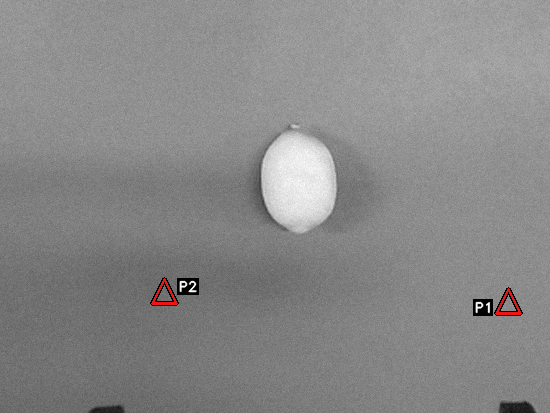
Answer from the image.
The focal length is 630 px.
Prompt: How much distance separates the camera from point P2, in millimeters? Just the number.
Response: 609

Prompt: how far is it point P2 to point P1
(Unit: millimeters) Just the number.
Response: 319

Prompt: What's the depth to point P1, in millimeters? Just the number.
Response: 562

